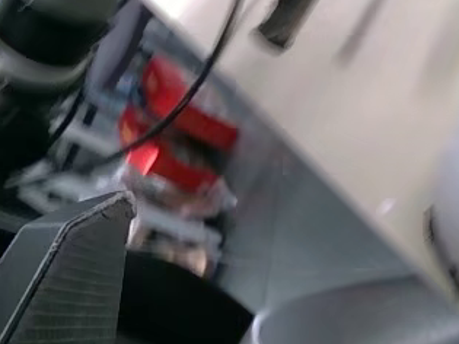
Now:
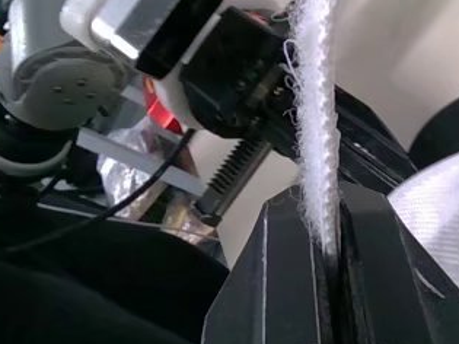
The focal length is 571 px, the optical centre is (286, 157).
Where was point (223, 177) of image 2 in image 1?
out of view
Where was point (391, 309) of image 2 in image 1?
on the gripper
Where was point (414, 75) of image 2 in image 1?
out of view
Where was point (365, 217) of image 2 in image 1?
on the gripper
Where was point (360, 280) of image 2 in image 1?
on the gripper
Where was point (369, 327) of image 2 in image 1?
on the gripper
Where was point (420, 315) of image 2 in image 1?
on the gripper
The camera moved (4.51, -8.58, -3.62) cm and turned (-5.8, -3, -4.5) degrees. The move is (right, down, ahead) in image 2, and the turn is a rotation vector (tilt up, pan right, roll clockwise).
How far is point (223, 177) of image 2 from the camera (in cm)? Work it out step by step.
Same point in image 1: out of view, so can't triangulate
Estimated depth: about 22.9 cm
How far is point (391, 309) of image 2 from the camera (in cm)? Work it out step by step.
Same point in image 1: it moves with the camera, so can't triangulate
Estimated depth: about 6.5 cm
